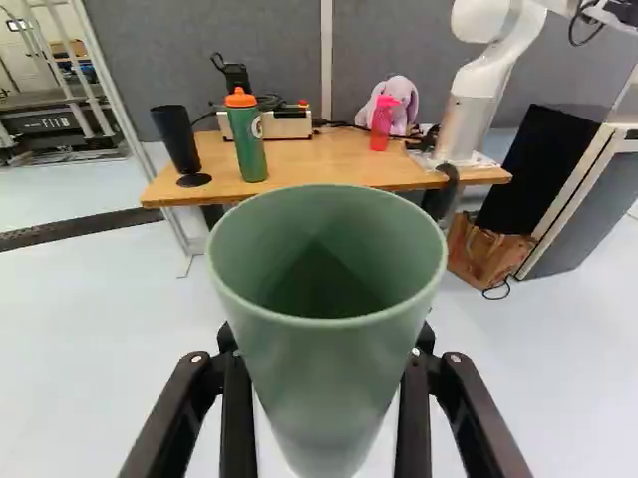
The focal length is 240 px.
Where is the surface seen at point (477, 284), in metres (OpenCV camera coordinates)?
(0.800, 0.191, 1.269)

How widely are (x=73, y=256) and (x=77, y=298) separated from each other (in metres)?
0.434

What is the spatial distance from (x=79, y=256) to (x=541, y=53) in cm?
277.5

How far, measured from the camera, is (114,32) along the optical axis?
829mm

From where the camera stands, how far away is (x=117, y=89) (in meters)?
0.933

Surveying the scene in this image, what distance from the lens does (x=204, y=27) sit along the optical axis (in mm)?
867

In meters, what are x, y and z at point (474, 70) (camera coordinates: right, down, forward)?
(0.393, -0.482, 0.628)

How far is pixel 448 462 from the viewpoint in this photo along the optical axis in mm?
747

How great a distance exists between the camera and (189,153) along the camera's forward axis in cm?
67.8

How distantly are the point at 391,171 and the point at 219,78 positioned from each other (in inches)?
32.73

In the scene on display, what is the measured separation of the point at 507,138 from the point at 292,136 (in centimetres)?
123.8

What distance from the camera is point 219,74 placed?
0.967 metres

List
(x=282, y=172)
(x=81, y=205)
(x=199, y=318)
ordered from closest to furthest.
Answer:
(x=282, y=172)
(x=199, y=318)
(x=81, y=205)

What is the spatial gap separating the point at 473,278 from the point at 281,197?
4.688ft

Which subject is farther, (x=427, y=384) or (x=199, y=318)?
(x=199, y=318)

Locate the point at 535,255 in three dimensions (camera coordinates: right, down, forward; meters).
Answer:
(1.072, 0.035, 1.210)

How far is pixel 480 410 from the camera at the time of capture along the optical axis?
0.093 meters

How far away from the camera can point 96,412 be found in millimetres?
826

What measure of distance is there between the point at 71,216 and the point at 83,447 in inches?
71.75

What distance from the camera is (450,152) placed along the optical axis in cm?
75.0

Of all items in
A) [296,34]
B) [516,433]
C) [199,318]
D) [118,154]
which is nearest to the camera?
[516,433]

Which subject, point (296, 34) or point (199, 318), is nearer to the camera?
point (296, 34)

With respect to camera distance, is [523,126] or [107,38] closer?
[107,38]
